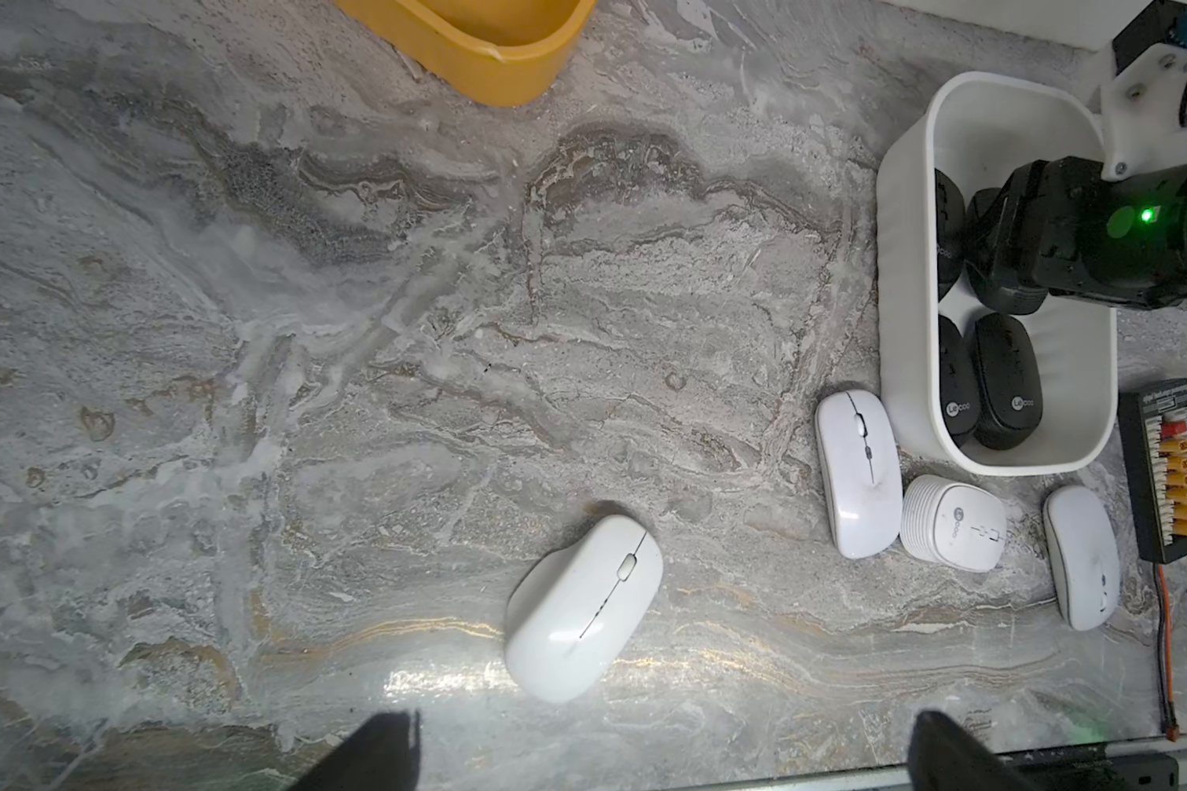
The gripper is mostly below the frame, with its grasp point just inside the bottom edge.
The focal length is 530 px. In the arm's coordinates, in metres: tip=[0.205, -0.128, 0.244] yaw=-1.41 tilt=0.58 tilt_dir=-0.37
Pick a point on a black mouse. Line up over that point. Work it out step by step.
Black mouse: at (1006, 368)
Going straight down, the gripper lands at: (543, 551)
Offset right in the image ≈ 0.338 m
Offset up in the image ≈ 0.114 m
Image right, in the arm's axes = (cos(yaw), sin(yaw)) = (cos(-1.41), sin(-1.41)) = (0.160, -0.987)
Image up, in the arm's axes = (-sin(yaw), cos(yaw)) = (0.987, 0.160)
Move = offset right × image right + offset up × image up = 0.338 × (0.160, -0.987) + 0.114 × (0.987, 0.160) = (0.167, -0.315) m
New position = tip + move = (0.205, -0.128) + (0.167, -0.315) = (0.372, -0.443) m
Distance to move = √(0.167² + (-0.315)²) = 0.357 m
Lined up before the move (within 0.02 m)? 0.357 ≥ 0.02, so no
